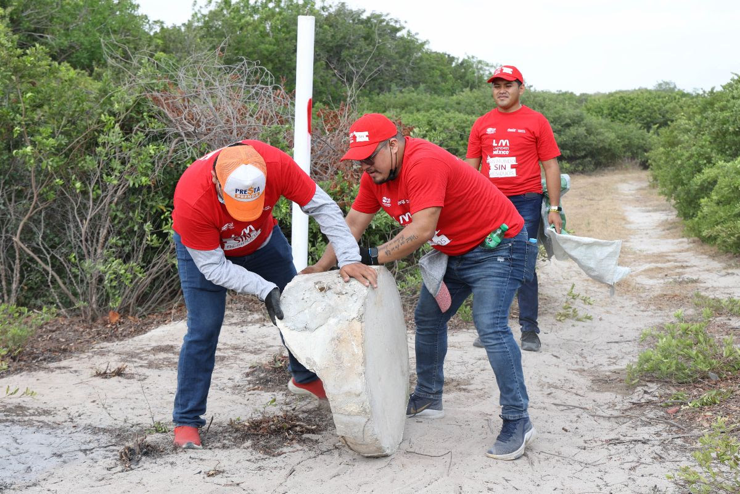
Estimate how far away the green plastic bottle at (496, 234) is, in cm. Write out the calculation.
Endpoints: (507, 225), (485, 248)
Physical span ~ 16.6 cm
Span in pixels = sqrt((507 - 485)**2 + (248 - 225)**2) = 32 px
Focal length ~ 740 px
Distance = focal length * physical span / span in pixels = 740 * 16.6 / 32 = 383.9 cm
